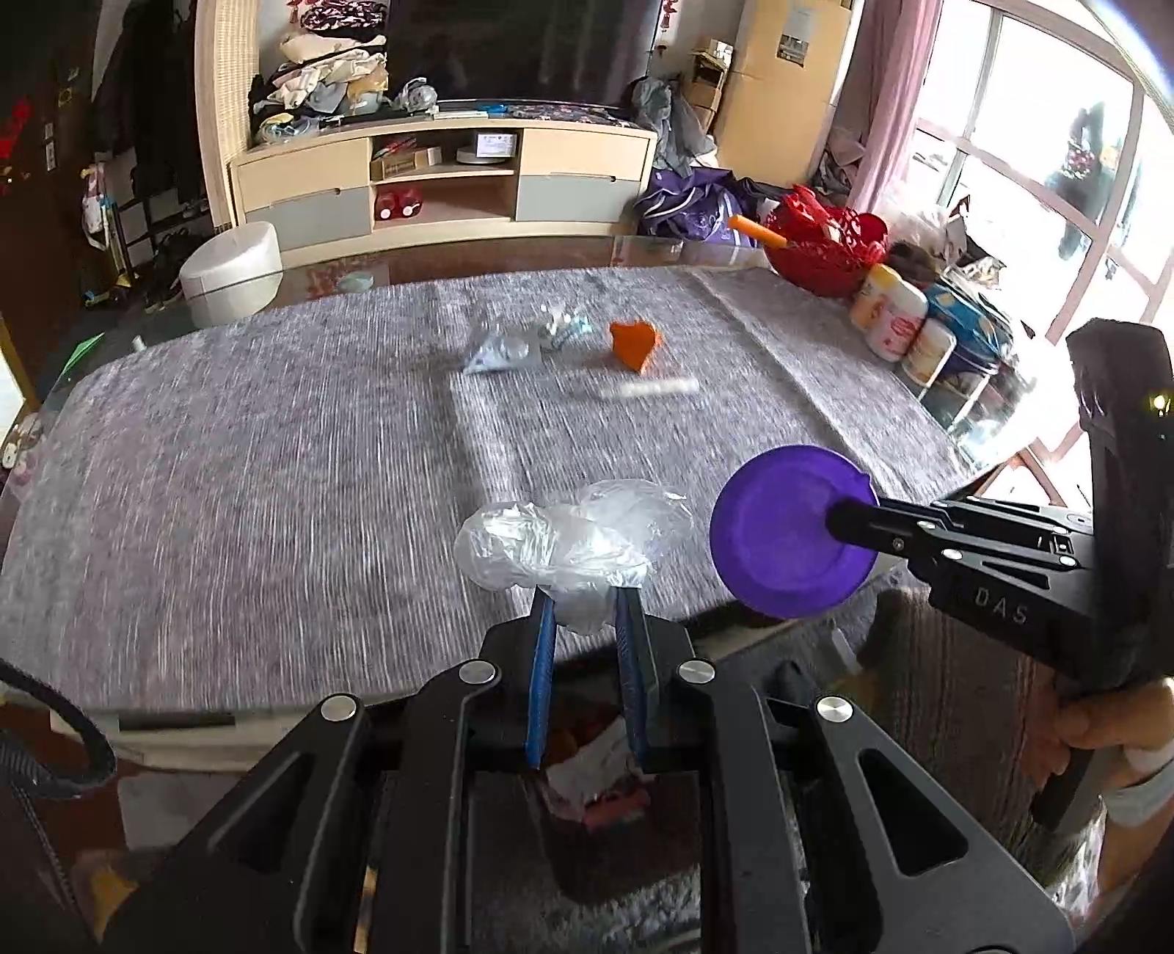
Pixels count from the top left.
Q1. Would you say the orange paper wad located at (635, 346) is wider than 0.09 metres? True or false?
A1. false

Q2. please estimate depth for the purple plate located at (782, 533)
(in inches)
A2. approx. 7.1 inches

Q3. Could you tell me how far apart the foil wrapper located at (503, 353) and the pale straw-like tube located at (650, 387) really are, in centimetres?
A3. approx. 12.0 centimetres

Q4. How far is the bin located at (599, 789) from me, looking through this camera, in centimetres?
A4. approx. 43.2 centimetres

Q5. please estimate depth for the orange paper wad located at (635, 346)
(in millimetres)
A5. approx. 361 millimetres

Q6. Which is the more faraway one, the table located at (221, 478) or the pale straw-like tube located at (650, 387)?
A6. the pale straw-like tube

